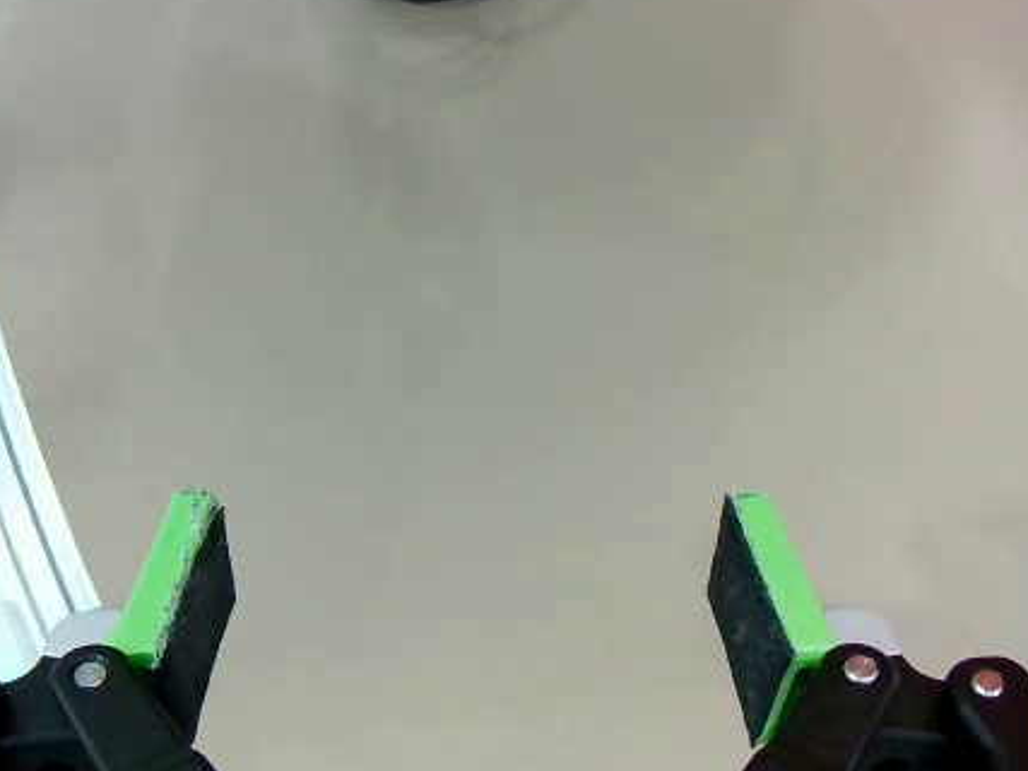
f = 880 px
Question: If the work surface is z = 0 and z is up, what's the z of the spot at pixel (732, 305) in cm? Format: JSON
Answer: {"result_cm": 0.0}

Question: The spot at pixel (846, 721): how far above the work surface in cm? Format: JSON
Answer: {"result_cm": 29.6}

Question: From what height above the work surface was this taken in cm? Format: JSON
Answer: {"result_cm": 38.9}

